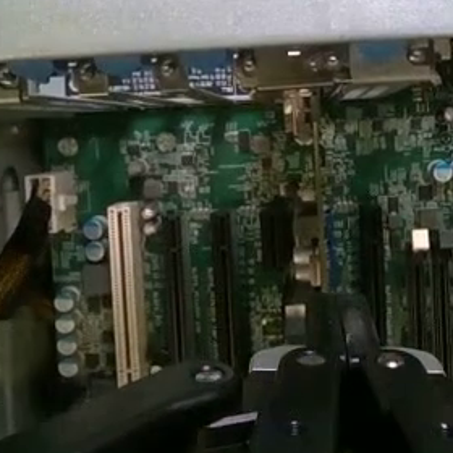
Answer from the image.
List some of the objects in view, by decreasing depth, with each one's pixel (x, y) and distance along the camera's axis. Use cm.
1. black memory slot: [277, 219], 26.7 cm
2. black memory slot: [233, 347], 26.6 cm
3. black memory slot: [180, 293], 26.6 cm
4. black memory slot: [413, 282], 26.5 cm
5. black memory slot: [371, 254], 26.4 cm
6. black memory slot: [426, 266], 26.3 cm
7. black memory slot: [442, 253], 26.2 cm
8. white expansion slot: [123, 219], 25.8 cm

